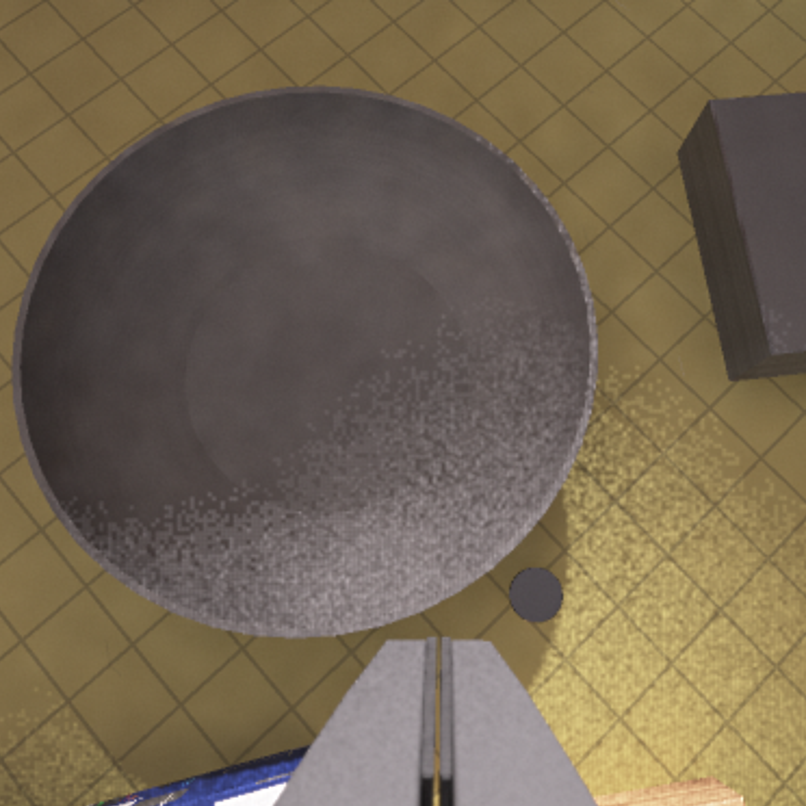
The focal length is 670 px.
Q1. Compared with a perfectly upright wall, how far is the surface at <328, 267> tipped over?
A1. about 90°

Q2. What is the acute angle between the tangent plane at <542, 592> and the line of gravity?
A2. about 90°

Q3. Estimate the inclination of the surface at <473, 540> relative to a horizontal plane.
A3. about 53°

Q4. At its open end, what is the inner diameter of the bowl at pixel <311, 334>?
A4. about 17 centimetres

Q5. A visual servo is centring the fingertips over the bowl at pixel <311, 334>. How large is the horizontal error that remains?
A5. about 9 centimetres

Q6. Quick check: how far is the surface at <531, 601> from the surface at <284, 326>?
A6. about 13 centimetres

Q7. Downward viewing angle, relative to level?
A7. about 75°

